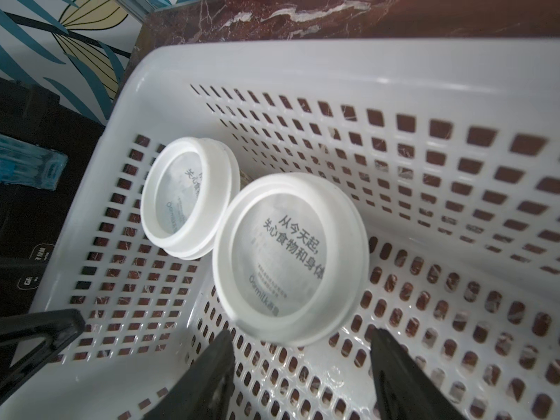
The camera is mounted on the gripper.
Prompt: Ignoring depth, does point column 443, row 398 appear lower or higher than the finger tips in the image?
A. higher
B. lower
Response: B

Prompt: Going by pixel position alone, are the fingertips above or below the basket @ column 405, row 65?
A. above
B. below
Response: B

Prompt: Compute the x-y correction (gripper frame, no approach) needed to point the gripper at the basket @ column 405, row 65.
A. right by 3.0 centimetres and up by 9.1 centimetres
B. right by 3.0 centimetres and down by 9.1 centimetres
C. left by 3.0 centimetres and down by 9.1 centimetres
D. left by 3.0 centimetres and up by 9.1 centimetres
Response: A

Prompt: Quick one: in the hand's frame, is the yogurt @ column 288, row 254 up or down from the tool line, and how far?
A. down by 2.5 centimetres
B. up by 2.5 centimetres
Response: B

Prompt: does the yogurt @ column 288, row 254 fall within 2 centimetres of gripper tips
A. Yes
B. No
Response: B

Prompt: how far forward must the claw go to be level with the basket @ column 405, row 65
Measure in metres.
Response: 0.015 metres

